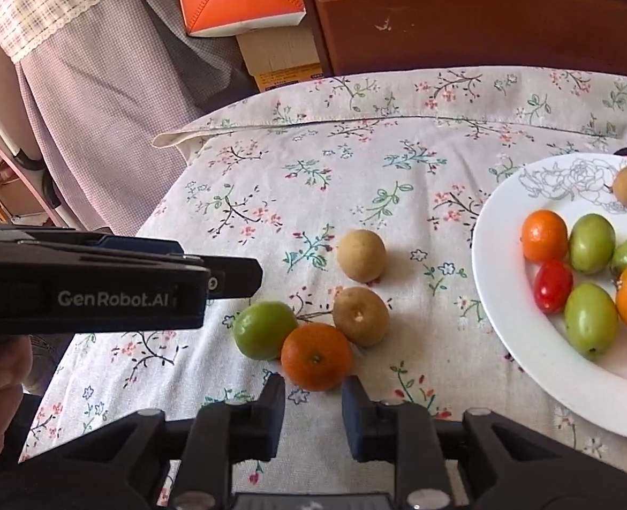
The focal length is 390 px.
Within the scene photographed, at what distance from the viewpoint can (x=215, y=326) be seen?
0.224m

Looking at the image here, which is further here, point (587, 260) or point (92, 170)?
point (92, 170)

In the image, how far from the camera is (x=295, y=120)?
378 millimetres

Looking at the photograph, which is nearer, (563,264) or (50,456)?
(50,456)

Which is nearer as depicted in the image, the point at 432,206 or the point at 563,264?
the point at 563,264

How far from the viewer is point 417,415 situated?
87mm

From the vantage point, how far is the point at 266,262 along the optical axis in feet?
0.825

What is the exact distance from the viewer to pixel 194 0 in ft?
1.398

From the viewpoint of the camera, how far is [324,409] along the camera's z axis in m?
0.173

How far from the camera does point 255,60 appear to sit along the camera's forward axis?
51.3 cm

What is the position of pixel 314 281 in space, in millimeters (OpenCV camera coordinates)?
(0, 15, 230)

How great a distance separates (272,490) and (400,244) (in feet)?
0.498

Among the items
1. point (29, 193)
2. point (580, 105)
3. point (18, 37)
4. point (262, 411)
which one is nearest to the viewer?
point (262, 411)

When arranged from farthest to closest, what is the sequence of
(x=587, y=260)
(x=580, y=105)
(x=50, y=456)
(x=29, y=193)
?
(x=29, y=193) → (x=580, y=105) → (x=587, y=260) → (x=50, y=456)

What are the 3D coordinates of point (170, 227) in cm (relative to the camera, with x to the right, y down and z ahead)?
(-11.5, -2.4, 30.7)

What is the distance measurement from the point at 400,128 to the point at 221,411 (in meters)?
0.304

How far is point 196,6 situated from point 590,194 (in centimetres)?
48.8

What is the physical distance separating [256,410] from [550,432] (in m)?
0.126

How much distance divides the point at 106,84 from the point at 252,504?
1.894 feet

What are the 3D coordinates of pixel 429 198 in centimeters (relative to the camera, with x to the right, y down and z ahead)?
(7.7, -3.8, 25.7)

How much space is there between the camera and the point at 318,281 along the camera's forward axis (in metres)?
0.230

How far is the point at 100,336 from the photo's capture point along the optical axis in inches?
9.58

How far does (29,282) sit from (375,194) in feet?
0.742
